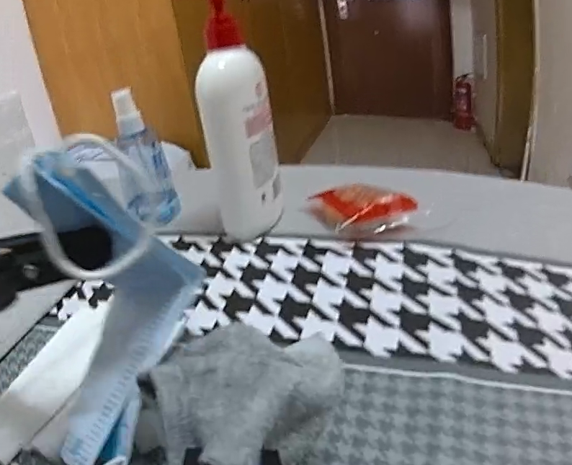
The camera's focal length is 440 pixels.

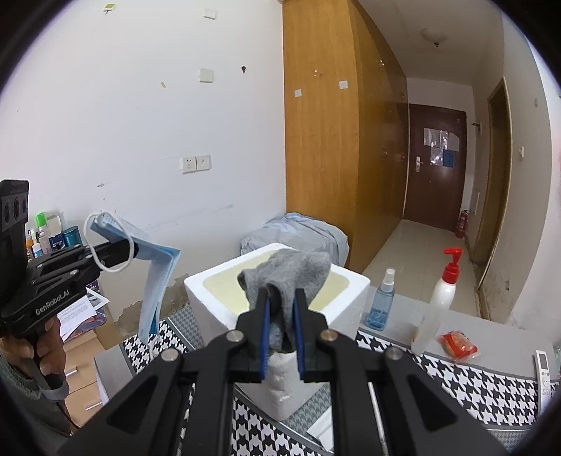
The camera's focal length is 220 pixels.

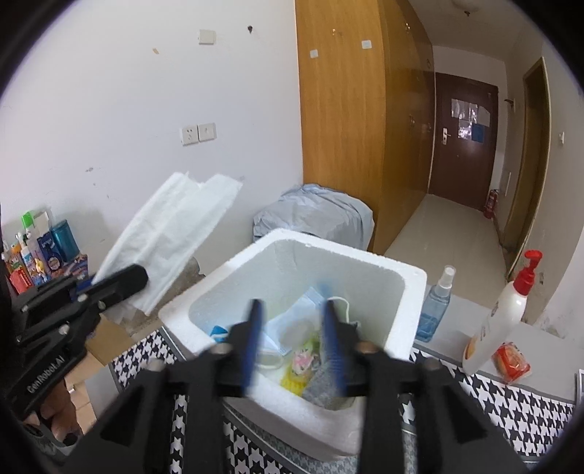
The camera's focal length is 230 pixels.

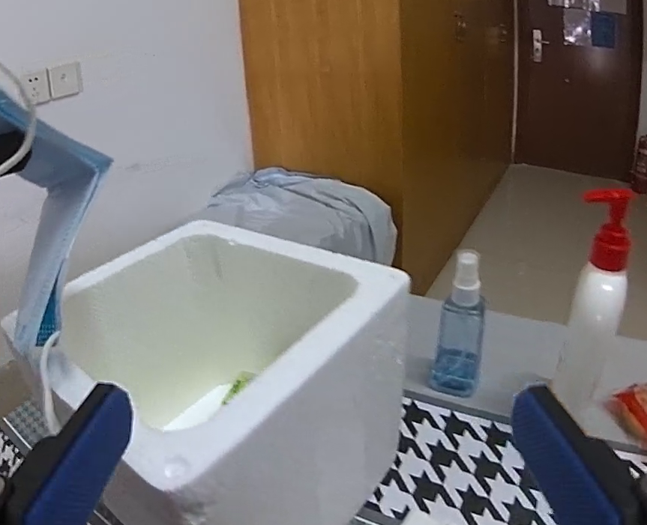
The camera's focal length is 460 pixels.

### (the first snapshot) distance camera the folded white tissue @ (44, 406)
201 mm.

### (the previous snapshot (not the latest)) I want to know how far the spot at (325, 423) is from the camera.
87 mm.

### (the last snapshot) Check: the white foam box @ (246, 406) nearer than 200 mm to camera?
Yes.

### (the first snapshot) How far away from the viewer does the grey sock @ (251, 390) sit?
126 mm.

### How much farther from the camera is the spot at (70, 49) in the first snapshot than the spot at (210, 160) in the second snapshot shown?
252 mm.

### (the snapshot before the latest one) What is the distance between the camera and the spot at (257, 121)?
1093 mm.

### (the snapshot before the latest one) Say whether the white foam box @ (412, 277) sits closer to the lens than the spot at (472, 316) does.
Yes.

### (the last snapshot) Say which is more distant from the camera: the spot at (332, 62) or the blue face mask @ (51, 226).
The spot at (332, 62).

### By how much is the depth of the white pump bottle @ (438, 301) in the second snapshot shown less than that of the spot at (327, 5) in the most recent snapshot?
1007 mm.

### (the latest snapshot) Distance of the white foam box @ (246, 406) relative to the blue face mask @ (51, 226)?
129 mm.

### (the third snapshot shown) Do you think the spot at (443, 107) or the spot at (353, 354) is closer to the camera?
The spot at (353, 354).

